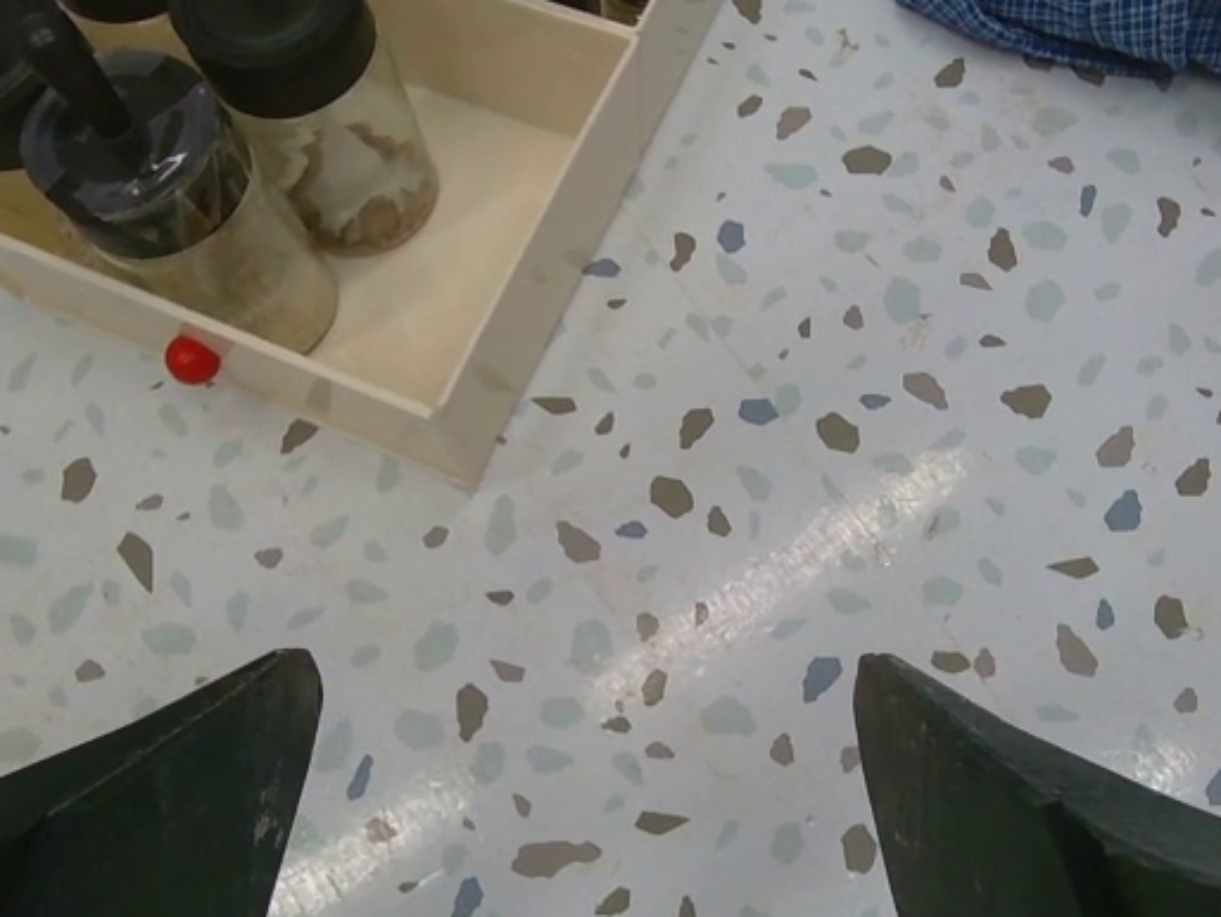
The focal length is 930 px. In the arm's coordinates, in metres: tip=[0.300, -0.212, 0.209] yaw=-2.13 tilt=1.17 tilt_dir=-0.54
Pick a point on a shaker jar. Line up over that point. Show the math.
Shaker jar: at (136, 153)
Spot straight below the gripper: (638, 766)
Gap right in the picture ≈ -0.147 m
Gap up in the picture ≈ 0.173 m
Picture right, in the arm's axes = (cos(yaw), sin(yaw)) = (cos(-2.13), sin(-2.13)) = (-0.531, -0.848)
Picture up, in the arm's axes = (-sin(yaw), cos(yaw)) = (0.848, -0.531)
Move = gap right × picture right + gap up × picture up = -0.147 × (-0.531, -0.848) + 0.173 × (0.848, -0.531) = (0.225, 0.033) m
New position = tip + move = (0.300, -0.212) + (0.225, 0.033) = (0.525, -0.179) m
Length of the move = √(0.225² + 0.033²) = 0.227 m
Already lined up (within 0.02 m)? 0.227 ≥ 0.02, so no
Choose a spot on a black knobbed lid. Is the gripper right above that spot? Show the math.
Black knobbed lid: at (274, 22)
Spot straight below the gripper: (638, 766)
Gap right in the picture ≈ -0.110 m
Gap up in the picture ≈ 0.223 m
Picture right, in the arm's axes = (cos(yaw), sin(yaw)) = (cos(-2.13), sin(-2.13)) = (-0.531, -0.848)
Picture up, in the arm's axes = (-sin(yaw), cos(yaw)) = (0.848, -0.531)
Move = gap right × picture right + gap up × picture up = -0.110 × (-0.531, -0.848) + 0.223 × (0.848, -0.531) = (0.248, -0.025) m
New position = tip + move = (0.300, -0.212) + (0.248, -0.025) = (0.548, -0.237) m
Length of the move = √(0.248² + (-0.025)²) = 0.249 m
Lined up (within 0.02 m)? 0.249 ≥ 0.02, so no
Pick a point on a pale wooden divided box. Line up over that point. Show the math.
Pale wooden divided box: at (542, 98)
Spot straight below the gripper: (638, 766)
Gap right in the picture ≈ -0.038 m
Gap up in the picture ≈ 0.271 m
Picture right, in the arm's axes = (cos(yaw), sin(yaw)) = (cos(-2.13), sin(-2.13)) = (-0.531, -0.848)
Picture up, in the arm's axes = (-sin(yaw), cos(yaw)) = (0.848, -0.531)
Move = gap right × picture right + gap up × picture up = -0.038 × (-0.531, -0.848) + 0.271 × (0.848, -0.531) = (0.250, -0.112) m
New position = tip + move = (0.300, -0.212) + (0.250, -0.112) = (0.550, -0.324) m
Length of the move = √(0.250² + (-0.112)²) = 0.274 m
Already lined up (within 0.02 m)? 0.274 ≥ 0.02, so no
